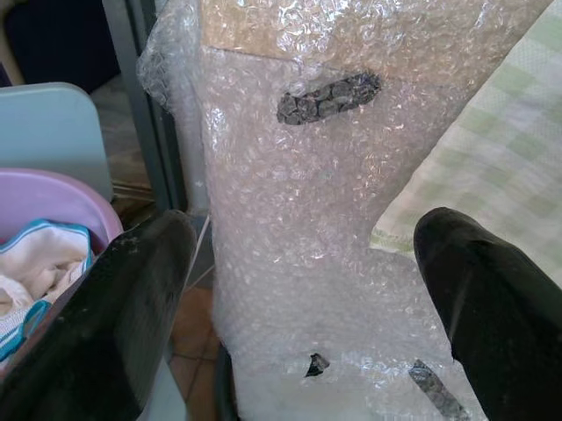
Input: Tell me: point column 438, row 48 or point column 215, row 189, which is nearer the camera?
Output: Point column 438, row 48
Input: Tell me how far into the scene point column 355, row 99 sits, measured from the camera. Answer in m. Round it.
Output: 0.18 metres
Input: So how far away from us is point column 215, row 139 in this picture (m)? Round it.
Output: 0.22 metres
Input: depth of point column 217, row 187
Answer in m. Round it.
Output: 0.24 metres
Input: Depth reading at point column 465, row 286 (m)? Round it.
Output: 0.08 metres
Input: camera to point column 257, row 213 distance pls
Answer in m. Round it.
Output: 0.23 metres
